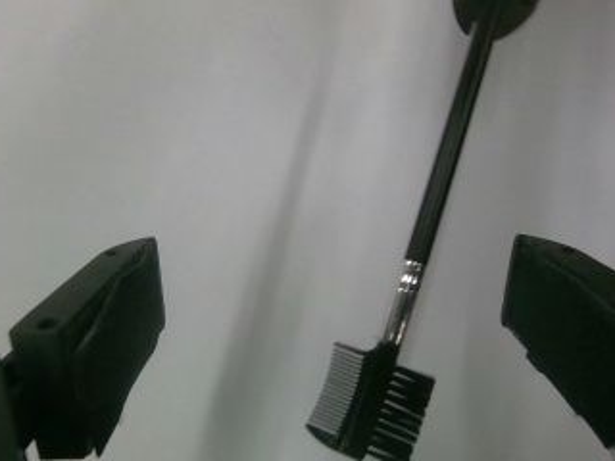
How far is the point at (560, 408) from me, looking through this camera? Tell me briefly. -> 15.4 cm.
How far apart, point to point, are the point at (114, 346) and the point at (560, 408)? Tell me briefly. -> They're about 15.6 cm apart.
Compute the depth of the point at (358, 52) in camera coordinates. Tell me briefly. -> Approximately 19.0 cm.
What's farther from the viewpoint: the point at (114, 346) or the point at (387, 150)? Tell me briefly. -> That would be the point at (387, 150).
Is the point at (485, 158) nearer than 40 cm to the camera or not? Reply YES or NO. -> YES
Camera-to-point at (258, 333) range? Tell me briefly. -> Looks like 15.6 cm.
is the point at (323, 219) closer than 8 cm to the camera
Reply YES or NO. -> NO
